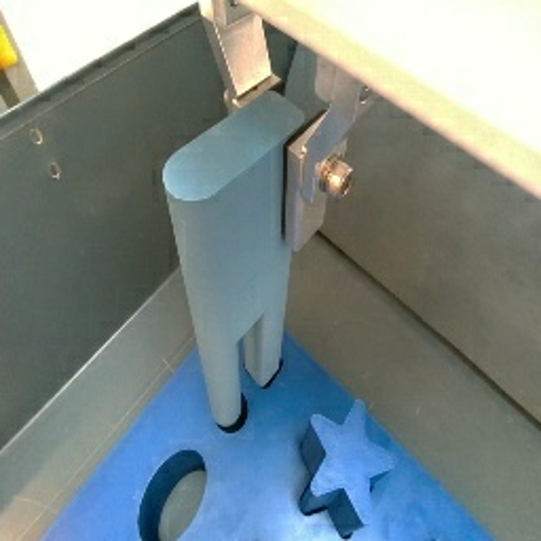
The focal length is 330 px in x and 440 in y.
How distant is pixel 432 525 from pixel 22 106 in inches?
12.27

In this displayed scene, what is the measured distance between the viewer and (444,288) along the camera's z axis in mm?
289

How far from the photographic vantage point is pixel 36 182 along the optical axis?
21.7cm

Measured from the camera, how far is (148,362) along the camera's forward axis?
0.931 feet

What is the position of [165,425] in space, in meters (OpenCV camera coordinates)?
(-0.064, 0.076, 0.213)

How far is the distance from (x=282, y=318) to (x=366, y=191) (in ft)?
0.564

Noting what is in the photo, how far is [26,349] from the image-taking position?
9.57 inches

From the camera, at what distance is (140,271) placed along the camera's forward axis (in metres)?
0.297

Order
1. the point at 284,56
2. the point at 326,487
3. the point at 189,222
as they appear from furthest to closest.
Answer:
1. the point at 284,56
2. the point at 326,487
3. the point at 189,222

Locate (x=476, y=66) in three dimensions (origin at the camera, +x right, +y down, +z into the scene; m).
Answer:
(0.039, -0.028, 0.060)

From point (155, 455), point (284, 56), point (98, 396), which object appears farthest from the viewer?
point (284, 56)

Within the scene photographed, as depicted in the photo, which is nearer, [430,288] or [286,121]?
[286,121]

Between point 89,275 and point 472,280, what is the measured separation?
0.317 metres

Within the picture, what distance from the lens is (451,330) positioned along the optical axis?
28.8 cm

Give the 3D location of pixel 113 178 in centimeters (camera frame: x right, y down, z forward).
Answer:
(-11.7, -5.4, 25.5)

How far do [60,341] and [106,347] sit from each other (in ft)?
0.124

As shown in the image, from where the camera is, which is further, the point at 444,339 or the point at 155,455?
the point at 444,339

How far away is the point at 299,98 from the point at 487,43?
1.003 feet

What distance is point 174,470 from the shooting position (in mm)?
219

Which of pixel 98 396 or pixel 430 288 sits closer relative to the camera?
pixel 98 396

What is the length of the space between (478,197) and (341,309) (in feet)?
0.441

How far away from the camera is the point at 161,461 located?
0.666 feet

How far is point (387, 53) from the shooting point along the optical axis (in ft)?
0.218
